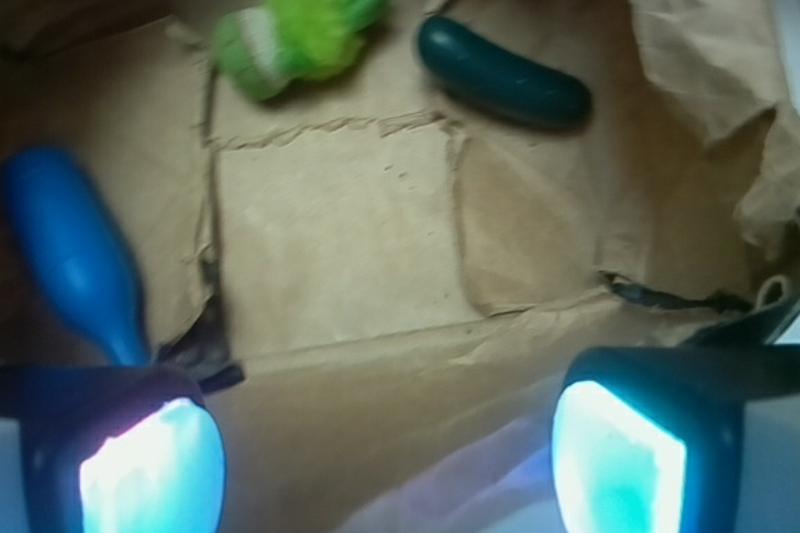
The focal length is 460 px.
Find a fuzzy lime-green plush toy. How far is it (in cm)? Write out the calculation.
Pixel: (313, 14)
Endpoints: (214, 35), (371, 24)
Apparent size = sqrt((371 - 214)**2 + (35 - 24)**2) = 157 px
Actual size ~ 6.1 cm
Distance from the camera = focal length * actual size / apparent size = 460 * 6.1 / 157 = 17.9 cm
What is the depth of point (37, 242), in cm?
17.2
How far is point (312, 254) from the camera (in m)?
0.19
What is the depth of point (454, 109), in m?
0.19
